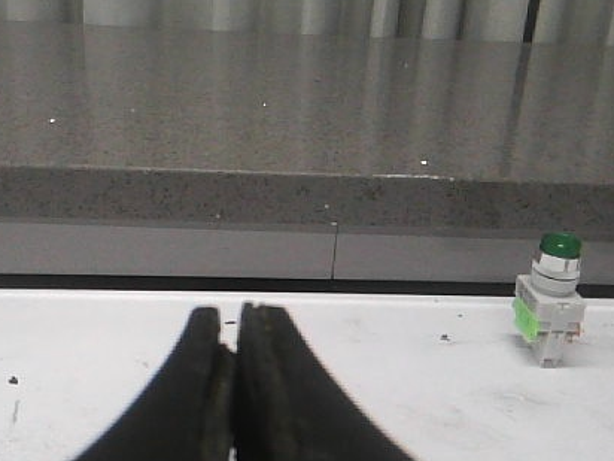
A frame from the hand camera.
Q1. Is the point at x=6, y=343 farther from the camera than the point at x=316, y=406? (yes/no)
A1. Yes.

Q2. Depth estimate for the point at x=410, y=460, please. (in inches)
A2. 3.1 in.

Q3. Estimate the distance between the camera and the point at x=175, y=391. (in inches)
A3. 3.6 in.

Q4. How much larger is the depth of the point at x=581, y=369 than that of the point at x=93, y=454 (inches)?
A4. 16.5 in.

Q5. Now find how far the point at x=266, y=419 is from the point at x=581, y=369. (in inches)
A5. 17.6 in.

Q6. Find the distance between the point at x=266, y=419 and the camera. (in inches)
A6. 3.5 in.

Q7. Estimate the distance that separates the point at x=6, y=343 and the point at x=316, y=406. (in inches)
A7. 16.5 in.

